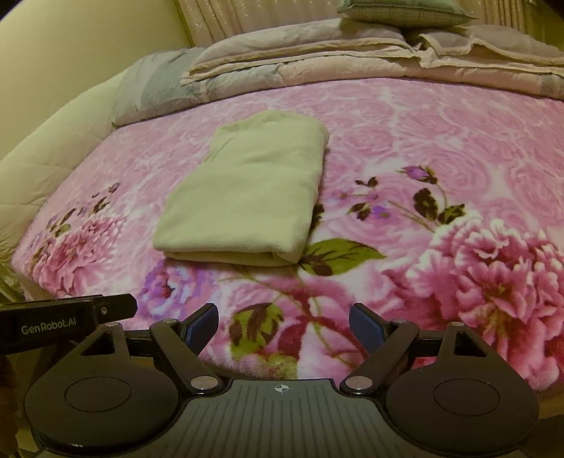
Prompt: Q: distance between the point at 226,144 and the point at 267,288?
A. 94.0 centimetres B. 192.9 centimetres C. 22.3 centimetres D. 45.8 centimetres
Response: C

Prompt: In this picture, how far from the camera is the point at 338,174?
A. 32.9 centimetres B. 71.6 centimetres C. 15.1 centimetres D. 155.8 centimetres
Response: A

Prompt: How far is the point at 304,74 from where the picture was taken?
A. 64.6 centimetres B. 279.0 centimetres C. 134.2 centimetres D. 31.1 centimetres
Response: A

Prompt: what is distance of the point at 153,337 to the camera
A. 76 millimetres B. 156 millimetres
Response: A

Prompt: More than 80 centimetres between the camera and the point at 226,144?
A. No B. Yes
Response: A

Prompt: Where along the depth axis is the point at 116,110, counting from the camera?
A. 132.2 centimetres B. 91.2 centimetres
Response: B

